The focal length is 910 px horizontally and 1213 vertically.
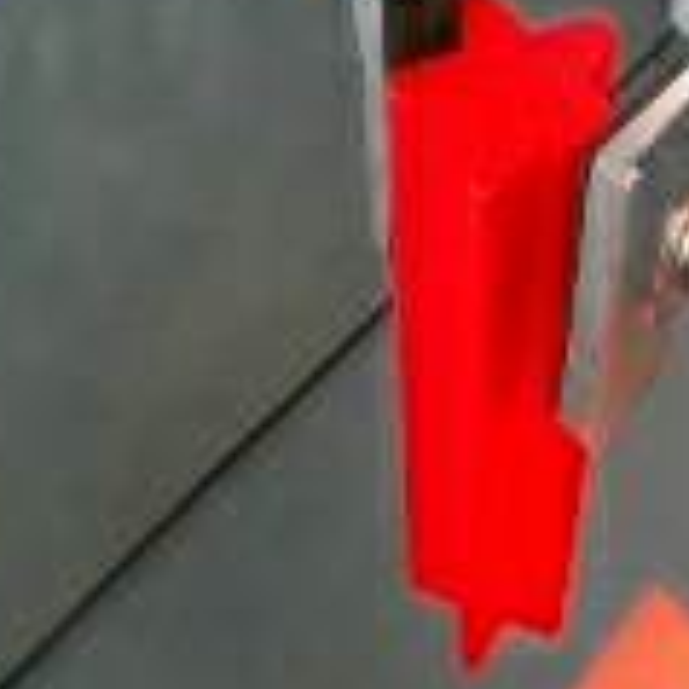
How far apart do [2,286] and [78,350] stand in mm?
40

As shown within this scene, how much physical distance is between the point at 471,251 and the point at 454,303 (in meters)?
0.011

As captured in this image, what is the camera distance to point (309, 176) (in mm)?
493

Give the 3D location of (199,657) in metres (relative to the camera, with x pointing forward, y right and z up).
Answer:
(0.419, -0.066, -0.108)

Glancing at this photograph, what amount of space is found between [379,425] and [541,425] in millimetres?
328

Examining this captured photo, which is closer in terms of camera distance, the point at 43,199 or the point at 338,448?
the point at 43,199

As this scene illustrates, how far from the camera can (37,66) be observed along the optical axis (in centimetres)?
38.0

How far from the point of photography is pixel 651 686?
335mm

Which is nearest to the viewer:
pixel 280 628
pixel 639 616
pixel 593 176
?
pixel 593 176

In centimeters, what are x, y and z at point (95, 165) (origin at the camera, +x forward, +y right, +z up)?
(40.8, -10.4, 5.6)

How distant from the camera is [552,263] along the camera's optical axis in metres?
0.133

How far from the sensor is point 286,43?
0.472 metres

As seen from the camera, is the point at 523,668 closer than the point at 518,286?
No

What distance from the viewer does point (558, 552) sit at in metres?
0.178

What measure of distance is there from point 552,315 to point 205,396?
0.339 metres

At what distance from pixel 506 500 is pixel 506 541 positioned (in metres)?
0.011

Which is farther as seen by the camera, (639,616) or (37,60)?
(37,60)

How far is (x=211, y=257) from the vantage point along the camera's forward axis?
46.2cm

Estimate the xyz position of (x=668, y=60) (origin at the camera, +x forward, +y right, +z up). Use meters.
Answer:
(0.623, 0.225, 0.147)

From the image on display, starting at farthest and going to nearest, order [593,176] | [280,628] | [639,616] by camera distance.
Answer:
[280,628]
[639,616]
[593,176]

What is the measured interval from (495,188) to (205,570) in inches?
13.71

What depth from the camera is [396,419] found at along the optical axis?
1.574 ft

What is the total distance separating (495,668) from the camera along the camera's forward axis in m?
0.399
